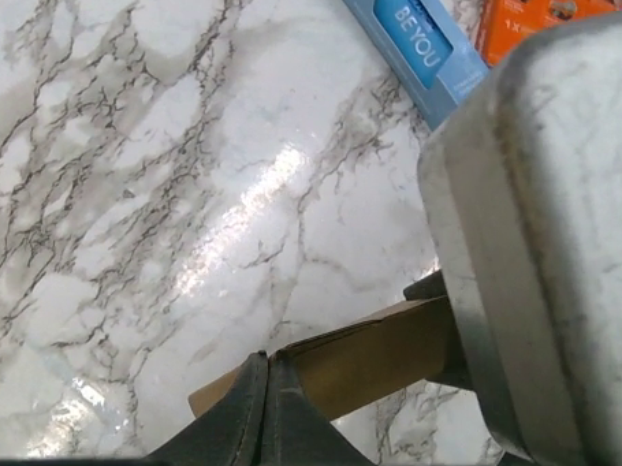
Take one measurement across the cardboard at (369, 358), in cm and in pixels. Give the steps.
Physical span ~ 2.5 cm
Edge pixels: (356, 322), (384, 395)
Span in pixels = sqrt((384 - 356)**2 + (395 - 322)**2) = 78 px
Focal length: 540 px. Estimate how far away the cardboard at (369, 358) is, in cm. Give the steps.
Depth = focal length * physical span / span in pixels = 540 * 2.5 / 78 = 17.3 cm
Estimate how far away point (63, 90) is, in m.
0.306
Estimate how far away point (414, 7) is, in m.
0.338
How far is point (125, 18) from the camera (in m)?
0.322
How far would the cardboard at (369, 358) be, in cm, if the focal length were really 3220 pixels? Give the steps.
Depth = focal length * physical span / span in pixels = 3220 * 2.5 / 78 = 103.2 cm
